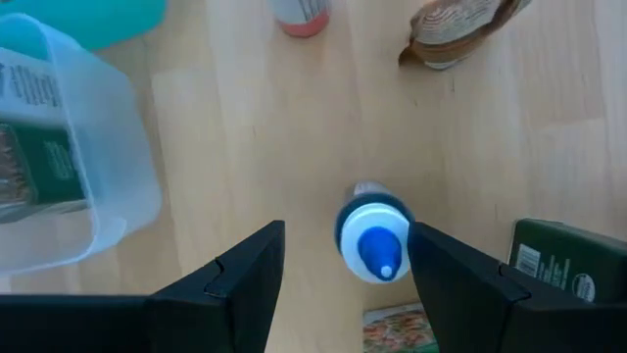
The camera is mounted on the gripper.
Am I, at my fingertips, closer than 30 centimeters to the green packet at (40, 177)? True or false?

true

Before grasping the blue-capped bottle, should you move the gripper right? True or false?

true

